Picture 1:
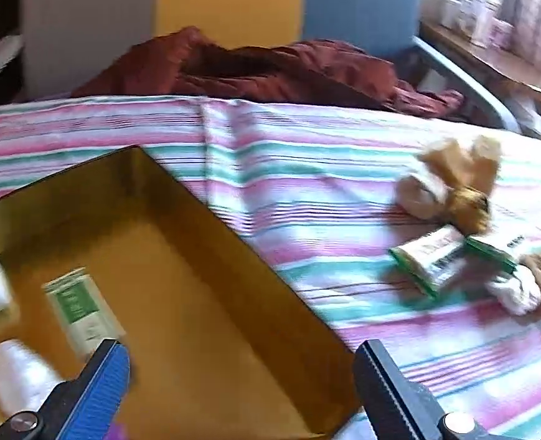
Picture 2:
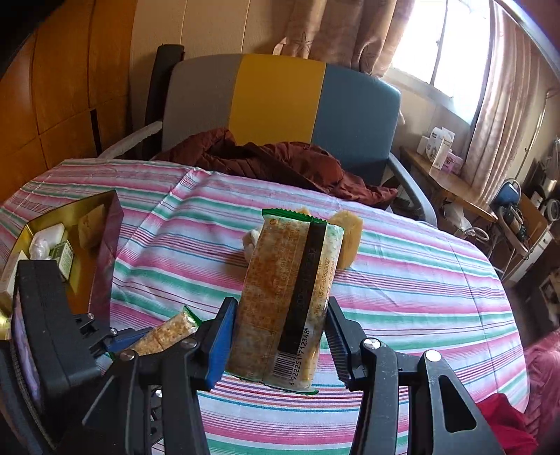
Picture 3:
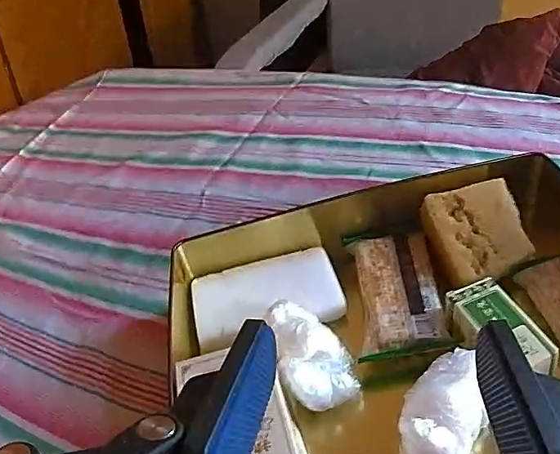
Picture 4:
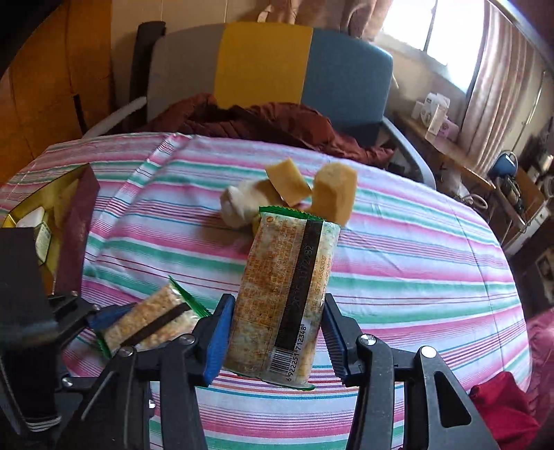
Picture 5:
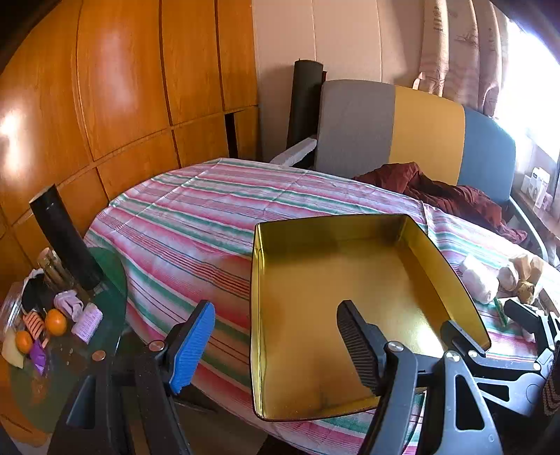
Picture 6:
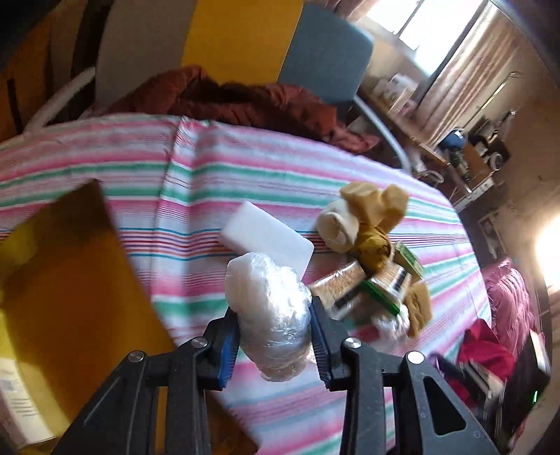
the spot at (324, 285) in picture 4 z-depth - 0.108 metres
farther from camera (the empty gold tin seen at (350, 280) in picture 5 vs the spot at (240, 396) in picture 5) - the empty gold tin seen at (350, 280) in picture 5
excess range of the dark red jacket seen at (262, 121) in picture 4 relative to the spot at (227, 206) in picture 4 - 0.223 metres
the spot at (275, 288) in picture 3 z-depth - 0.324 metres
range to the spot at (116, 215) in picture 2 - 0.289 metres
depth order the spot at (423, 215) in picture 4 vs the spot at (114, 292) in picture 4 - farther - the spot at (423, 215) in picture 4
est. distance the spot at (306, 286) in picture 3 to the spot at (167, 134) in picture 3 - 0.312 metres
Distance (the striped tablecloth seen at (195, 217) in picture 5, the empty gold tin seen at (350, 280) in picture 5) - 0.348 metres
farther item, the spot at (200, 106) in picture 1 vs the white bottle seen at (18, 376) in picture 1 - the spot at (200, 106) in picture 1
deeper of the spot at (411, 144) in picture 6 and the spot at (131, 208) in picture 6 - the spot at (411, 144) in picture 6
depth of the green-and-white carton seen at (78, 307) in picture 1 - 0.217 metres
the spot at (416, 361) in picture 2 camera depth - 0.066 metres
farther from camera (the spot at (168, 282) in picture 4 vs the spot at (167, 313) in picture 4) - the spot at (168, 282) in picture 4
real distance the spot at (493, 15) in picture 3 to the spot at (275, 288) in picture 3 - 0.839 metres
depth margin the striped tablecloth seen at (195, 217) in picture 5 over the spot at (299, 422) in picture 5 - 0.295 metres
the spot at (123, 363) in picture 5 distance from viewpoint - 0.061 metres
